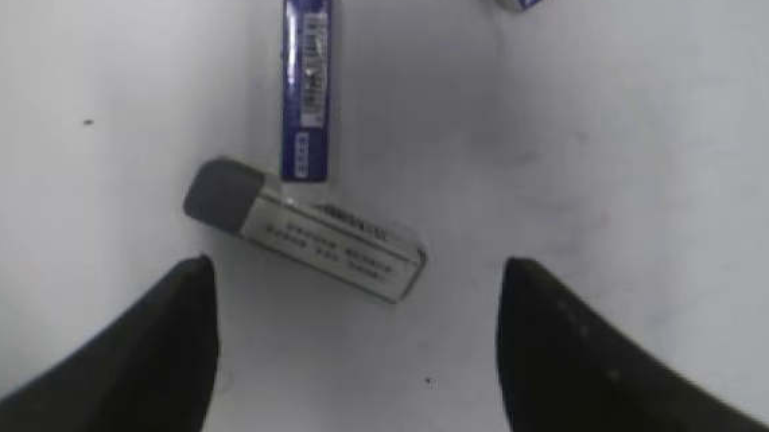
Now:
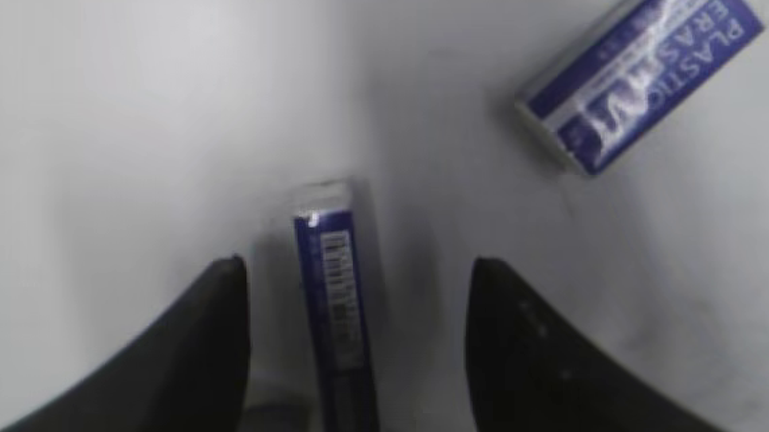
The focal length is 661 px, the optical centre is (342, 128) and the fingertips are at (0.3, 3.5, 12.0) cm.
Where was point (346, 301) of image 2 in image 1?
[316, 72]
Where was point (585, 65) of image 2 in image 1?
out of view
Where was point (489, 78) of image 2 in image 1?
out of view
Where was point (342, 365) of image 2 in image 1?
[305, 122]
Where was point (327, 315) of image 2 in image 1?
[299, 80]
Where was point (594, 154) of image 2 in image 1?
out of view
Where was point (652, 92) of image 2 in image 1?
out of view
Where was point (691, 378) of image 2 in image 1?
[563, 193]
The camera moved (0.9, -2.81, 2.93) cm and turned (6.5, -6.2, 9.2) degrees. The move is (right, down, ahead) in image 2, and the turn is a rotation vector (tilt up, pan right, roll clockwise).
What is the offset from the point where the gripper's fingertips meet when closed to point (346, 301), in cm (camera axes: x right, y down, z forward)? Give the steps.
In image 1: (316, 72)
Lens distortion: small
With the camera's turn undone = (316, 72) rotated by (-6.5, 6.2, -9.2) degrees = (385, 146)
Parallax in y = 146 - 301 = -155 px
Pixels from centre = 146 - 128 = 18 px
Depth = (focal length * move down - pixels from centre * move ahead) / parallax = (661 * (-2.81) - 18 * 2.93) / (-155) = (-1857.41 - 52.74) / (-155) = -1910.15 / (-155) = 12.3 cm
Right of the camera = (x - centre x) * depth / focal length = (346 - 342) * 12.3 / 661 = 0.1 cm
Down from the camera = (y - centre y) * depth / focal length = (301 - 128) * 12.3 / 661 = 3.2 cm
From the fingertips = (right, down, depth) - fingertips = (0.1, 3.2, 12.3) - (0.3, 3.5, 12.0) = (-0.2, -0.3, 0.3) cm
If I closed now, would that point be between the fingertips? yes
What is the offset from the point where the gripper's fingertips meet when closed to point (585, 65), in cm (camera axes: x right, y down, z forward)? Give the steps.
In image 1: out of view, so can't triangulate
Depth ≈ 12.3 cm
Right of the camera = (x - centre x) * depth / focal length = (585 - 342) * 12.3 / 661 = 4.5 cm
Down from the camera = (y - centre y) * depth / focal length = (65 - 128) * 12.3 / 661 = -1.2 cm
From the fingertips = (right, down, depth) - fingertips = (4.5, -1.2, 12.3) - (0.3, 3.5, 12.0) = (4.2, -4.7, 0.3) cm
If I closed now, would that point be between the fingertips? no
